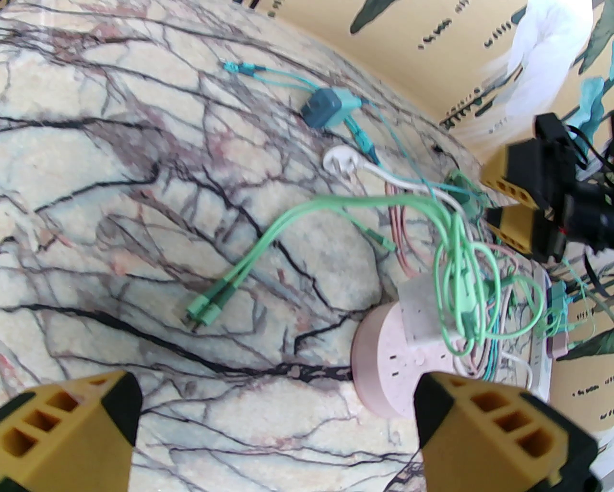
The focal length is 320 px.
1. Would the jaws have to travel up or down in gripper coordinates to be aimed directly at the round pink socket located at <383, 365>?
Shift down.
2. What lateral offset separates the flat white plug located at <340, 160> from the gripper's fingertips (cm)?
Close to 6.8 cm to the right.
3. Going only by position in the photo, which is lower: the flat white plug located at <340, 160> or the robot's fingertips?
The robot's fingertips are lower in the photo.
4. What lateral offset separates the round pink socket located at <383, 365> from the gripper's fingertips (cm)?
Close to 8.0 cm to the right.
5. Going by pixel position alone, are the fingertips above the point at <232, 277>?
No.
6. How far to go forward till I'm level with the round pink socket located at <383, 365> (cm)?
About 7.4 cm along the axis.
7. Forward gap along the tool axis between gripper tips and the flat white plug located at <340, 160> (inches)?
8.4 in.
